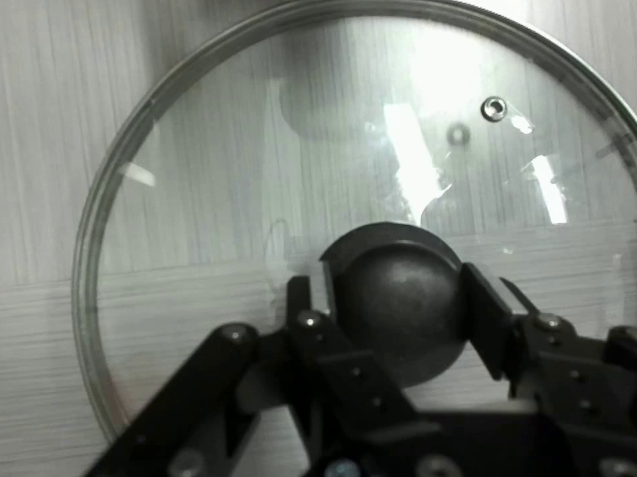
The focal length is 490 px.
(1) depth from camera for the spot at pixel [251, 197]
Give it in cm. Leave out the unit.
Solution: 20.6
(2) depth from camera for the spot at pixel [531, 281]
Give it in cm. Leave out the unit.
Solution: 20.5
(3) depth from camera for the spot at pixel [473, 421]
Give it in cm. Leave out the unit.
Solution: 9.6
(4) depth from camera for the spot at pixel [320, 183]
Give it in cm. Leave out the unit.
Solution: 20.5
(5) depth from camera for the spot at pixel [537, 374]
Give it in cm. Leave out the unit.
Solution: 10.0
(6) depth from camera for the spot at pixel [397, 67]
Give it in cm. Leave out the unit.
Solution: 20.4
